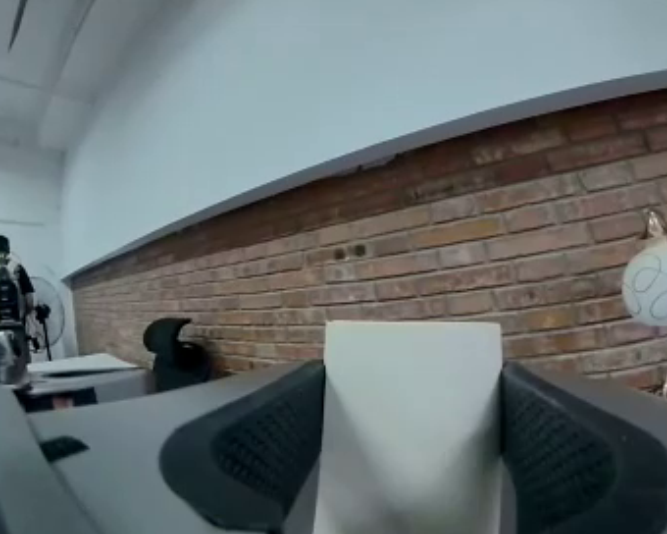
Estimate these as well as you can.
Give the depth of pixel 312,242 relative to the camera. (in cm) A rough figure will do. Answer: It's about 92 cm away.
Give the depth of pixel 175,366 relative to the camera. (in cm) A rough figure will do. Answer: It's about 123 cm away.
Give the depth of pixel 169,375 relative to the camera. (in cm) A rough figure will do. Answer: It's about 124 cm away.
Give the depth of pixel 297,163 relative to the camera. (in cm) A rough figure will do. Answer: It's about 76 cm away.
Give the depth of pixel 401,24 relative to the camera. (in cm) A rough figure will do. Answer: It's about 56 cm away.
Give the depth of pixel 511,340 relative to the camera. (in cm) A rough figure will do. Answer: It's about 59 cm away.
